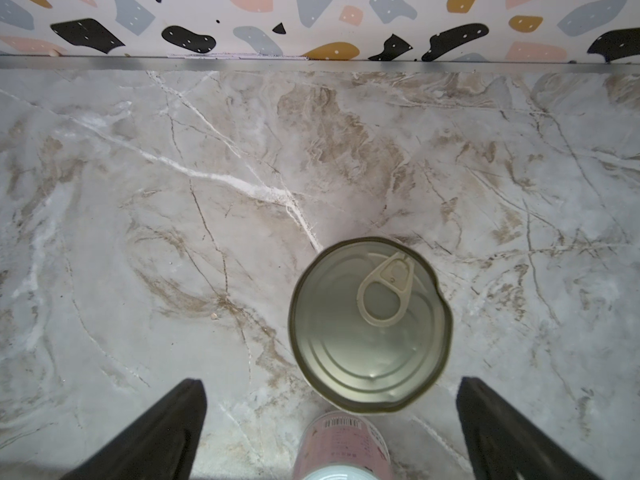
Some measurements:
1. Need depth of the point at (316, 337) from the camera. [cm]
12.4 cm
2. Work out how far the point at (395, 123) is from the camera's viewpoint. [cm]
23.8 cm
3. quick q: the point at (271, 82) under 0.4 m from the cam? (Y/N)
Y
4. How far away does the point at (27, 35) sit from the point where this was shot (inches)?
11.0 in
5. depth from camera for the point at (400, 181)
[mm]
232 mm
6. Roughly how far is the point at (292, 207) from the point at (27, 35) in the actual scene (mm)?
310 mm
